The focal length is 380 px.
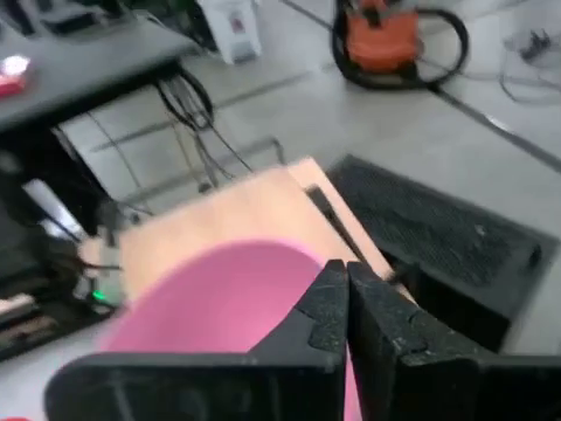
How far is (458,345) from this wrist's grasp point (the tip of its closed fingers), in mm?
51

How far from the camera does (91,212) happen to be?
919 mm

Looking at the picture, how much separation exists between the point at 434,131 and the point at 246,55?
1.619 meters

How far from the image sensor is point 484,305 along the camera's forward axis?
0.689 m

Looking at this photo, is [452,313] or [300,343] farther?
[452,313]

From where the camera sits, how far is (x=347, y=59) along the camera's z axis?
8.146 feet

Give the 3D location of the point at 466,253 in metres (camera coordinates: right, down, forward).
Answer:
(0.399, 0.091, 0.777)

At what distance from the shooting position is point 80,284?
513mm

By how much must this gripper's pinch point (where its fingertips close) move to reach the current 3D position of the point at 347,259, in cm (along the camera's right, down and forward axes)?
(3.8, 2.2, 21.0)

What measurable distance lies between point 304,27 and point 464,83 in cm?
159.5

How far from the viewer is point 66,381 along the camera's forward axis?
1.42 inches

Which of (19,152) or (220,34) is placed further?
(220,34)

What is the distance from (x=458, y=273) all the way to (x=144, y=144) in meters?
1.977

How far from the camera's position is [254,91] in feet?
8.716

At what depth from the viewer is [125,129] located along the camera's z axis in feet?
8.012

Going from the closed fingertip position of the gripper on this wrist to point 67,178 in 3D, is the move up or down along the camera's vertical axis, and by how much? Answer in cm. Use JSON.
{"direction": "up", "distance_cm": 8.8}

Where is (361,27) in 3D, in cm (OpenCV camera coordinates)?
(50.9, -114.2, 232.3)

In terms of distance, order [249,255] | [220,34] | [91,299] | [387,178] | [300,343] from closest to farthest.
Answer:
[300,343], [249,255], [91,299], [387,178], [220,34]

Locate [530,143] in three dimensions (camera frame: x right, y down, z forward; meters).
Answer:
(1.308, -0.353, 1.874)

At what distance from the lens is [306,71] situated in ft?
9.011

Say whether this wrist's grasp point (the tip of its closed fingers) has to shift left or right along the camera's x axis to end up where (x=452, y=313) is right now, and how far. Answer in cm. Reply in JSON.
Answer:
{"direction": "right", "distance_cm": 34.4}

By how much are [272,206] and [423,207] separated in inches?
24.07

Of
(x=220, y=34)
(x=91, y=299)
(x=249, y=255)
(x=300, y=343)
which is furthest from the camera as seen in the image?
(x=220, y=34)

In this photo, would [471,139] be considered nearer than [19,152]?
No

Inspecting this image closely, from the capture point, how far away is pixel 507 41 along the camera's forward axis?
2.674 metres

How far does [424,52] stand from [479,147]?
1084 mm

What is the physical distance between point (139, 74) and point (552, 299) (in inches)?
57.13
